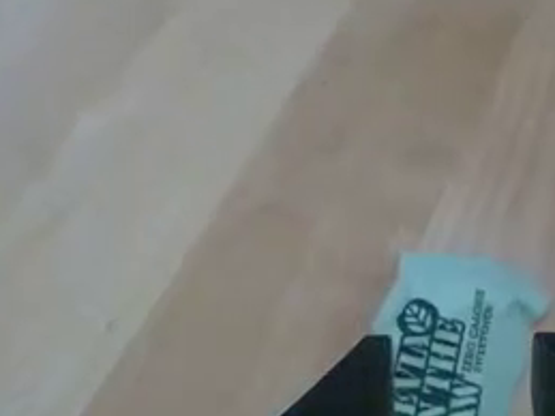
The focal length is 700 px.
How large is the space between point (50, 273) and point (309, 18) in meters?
0.095

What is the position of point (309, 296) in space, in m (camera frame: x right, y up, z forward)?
(0.007, -0.019, 0.150)

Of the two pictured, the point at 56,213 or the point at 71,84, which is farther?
the point at 71,84

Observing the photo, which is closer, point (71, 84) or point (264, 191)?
point (264, 191)

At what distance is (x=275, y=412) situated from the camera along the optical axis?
13.7 centimetres

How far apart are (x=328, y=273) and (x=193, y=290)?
0.030m

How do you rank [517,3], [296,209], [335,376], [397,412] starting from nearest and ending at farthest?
[335,376]
[397,412]
[296,209]
[517,3]

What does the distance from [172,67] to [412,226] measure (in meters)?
0.081

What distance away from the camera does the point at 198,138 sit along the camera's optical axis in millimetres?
179

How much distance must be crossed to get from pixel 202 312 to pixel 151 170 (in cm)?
4.1

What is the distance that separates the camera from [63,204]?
174mm

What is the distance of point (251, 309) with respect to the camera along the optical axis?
5.93 inches

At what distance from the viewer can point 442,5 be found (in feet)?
0.630

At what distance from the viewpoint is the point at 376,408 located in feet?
0.262

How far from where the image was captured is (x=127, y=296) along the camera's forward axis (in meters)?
0.158

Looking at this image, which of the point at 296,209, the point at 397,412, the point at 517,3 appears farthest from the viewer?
the point at 517,3

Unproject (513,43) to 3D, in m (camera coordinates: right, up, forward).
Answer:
(0.063, 0.044, 0.180)

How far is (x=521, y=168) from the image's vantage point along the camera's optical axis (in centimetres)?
15.8

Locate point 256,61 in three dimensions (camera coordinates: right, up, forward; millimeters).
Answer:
(-5, 39, 190)

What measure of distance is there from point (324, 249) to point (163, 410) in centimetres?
4.7

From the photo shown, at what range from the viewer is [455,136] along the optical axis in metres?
0.166

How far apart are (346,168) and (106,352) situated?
2.63 inches

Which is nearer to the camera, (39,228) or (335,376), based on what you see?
(335,376)
